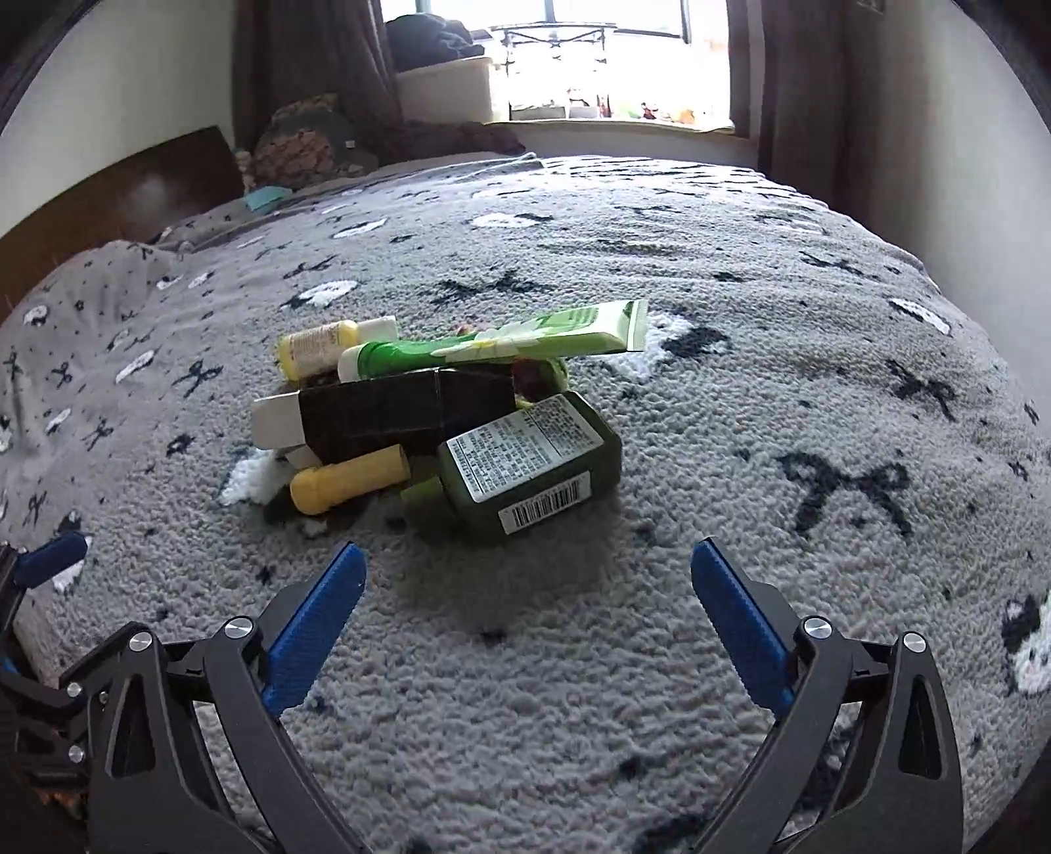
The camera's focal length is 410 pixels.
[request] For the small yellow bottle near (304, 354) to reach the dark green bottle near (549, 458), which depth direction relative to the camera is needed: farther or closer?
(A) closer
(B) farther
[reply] (A)
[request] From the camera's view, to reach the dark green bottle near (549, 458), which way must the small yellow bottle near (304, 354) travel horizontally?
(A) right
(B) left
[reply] (A)
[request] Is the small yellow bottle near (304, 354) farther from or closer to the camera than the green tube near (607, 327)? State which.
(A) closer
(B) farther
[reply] (B)
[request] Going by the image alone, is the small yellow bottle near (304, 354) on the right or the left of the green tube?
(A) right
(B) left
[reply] (B)
